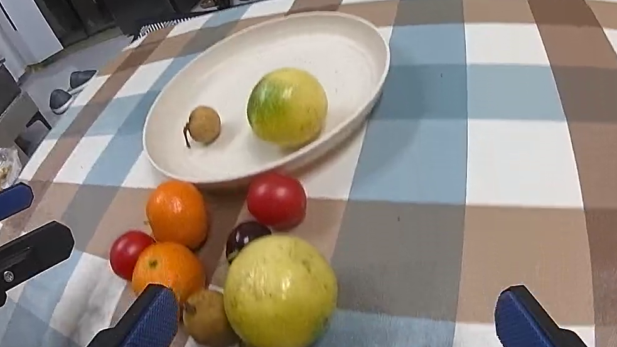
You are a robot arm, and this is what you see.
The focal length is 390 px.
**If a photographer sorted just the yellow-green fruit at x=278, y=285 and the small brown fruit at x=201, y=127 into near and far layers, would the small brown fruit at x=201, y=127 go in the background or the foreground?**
The background

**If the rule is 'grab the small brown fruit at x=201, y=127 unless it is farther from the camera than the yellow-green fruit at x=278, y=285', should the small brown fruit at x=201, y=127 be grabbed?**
No

